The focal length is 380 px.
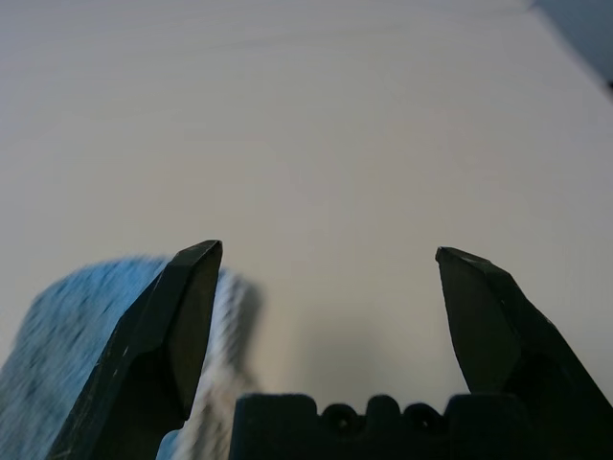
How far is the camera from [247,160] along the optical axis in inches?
12.39

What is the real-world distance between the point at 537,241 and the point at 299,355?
0.514 ft

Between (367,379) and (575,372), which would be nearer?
(575,372)

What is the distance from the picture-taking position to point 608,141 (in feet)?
0.90

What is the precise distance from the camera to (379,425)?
0.06 metres

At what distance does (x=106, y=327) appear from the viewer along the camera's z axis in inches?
8.45

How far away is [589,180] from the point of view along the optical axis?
249mm

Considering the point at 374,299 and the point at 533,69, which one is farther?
the point at 533,69

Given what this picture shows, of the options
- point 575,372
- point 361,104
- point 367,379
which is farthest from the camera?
point 361,104

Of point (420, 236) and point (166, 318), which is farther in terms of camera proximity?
point (420, 236)

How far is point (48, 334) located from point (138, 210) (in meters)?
0.11

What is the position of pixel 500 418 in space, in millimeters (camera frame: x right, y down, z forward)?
(32, 30, 59)

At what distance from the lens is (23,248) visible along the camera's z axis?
0.28 meters

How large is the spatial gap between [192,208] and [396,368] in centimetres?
18.1

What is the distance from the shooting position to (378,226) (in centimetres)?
24.7

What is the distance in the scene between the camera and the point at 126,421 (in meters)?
0.07

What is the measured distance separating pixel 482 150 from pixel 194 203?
0.22 meters

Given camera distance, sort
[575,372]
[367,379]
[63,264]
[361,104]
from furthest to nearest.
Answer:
[361,104] → [63,264] → [367,379] → [575,372]

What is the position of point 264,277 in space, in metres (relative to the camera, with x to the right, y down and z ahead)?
(-0.022, 0.029, 0.233)

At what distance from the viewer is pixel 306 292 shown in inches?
8.67

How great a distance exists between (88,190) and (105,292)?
13.0cm

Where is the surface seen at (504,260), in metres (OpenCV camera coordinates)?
(0.119, 0.017, 0.218)
